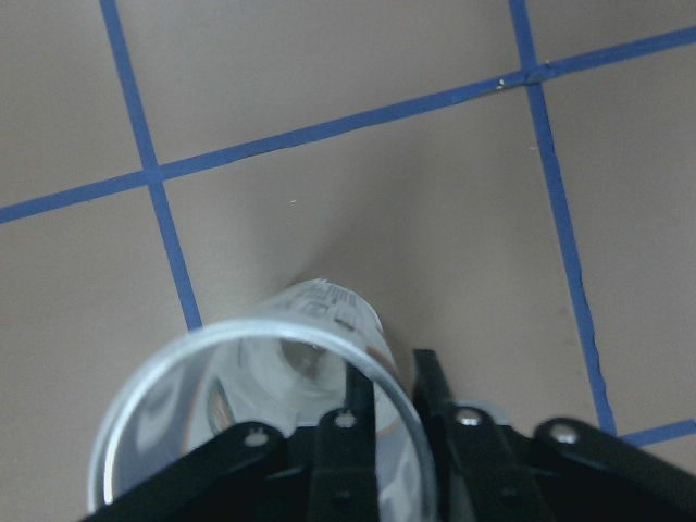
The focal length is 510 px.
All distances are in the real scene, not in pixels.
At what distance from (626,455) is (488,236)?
0.224 meters

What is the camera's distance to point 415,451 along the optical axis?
0.408ft

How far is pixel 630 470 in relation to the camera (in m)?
0.094

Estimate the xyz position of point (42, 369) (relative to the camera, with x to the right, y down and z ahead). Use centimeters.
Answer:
(-20.2, 7.1, 32.7)

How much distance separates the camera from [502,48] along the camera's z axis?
30.8cm

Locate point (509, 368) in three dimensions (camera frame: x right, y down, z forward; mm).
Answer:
(96, 68, 320)

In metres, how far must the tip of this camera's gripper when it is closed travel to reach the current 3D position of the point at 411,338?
0.163

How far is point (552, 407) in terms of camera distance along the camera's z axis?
0.321m

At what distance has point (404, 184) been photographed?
31.4cm

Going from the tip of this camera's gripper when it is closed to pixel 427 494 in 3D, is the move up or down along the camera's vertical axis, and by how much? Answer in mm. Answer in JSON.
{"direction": "down", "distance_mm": 18}

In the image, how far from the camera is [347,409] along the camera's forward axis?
12.0 centimetres

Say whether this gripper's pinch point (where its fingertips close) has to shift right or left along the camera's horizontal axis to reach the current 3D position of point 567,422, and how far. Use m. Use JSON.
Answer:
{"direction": "right", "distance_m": 0.034}

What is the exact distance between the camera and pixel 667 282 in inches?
12.39

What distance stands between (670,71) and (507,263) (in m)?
0.152

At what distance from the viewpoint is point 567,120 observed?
1.016 feet

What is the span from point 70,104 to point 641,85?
35.1 centimetres

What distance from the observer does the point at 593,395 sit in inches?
12.60

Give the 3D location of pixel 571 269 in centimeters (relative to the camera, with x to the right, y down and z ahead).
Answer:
(13.3, 0.6, 31.5)

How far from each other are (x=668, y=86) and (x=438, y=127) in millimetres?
141

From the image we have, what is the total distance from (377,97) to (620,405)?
245 mm

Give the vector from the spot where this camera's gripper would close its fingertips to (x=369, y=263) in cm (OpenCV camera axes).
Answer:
(-0.4, -3.6, 15.9)

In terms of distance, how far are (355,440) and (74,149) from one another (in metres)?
0.294
